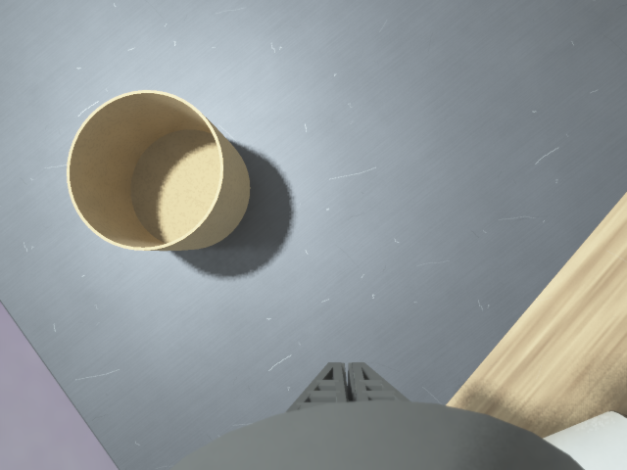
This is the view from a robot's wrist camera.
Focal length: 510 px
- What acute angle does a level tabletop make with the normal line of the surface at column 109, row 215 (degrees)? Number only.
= 1
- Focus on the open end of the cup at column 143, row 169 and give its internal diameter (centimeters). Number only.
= 6.8
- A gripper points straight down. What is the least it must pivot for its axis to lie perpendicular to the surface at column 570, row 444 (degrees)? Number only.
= 82
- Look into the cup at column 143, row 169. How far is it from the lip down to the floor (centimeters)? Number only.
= 5.9
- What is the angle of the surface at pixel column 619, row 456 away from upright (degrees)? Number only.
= 31
